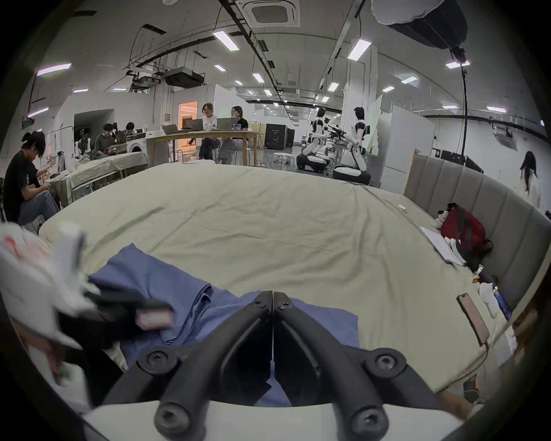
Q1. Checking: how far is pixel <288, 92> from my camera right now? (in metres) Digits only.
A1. 6.67

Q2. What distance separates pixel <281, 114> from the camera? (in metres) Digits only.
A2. 7.21

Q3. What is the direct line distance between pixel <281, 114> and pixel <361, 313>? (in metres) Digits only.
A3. 8.93

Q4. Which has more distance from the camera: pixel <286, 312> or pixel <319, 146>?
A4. pixel <319, 146>

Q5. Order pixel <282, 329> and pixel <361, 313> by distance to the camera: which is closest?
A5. pixel <282, 329>

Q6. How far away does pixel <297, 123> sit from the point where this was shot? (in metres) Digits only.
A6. 7.13

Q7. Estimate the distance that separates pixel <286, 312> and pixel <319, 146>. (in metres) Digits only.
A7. 4.09

